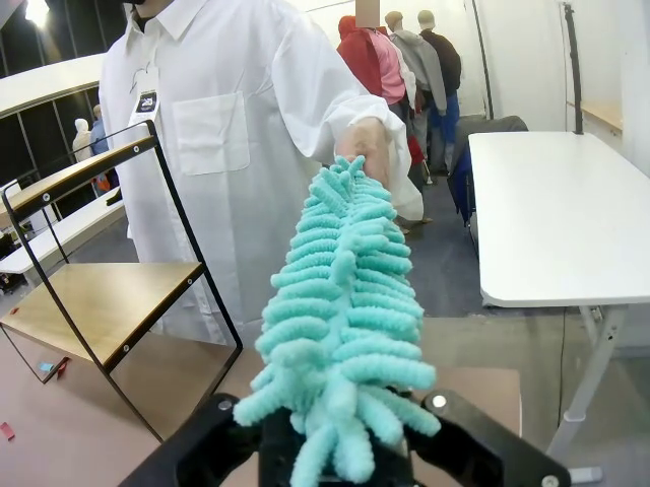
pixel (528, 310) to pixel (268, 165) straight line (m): 1.47
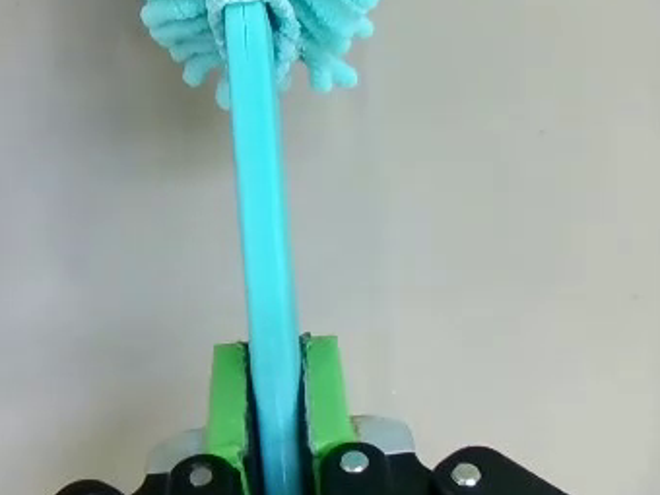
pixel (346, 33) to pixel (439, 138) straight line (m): 0.18
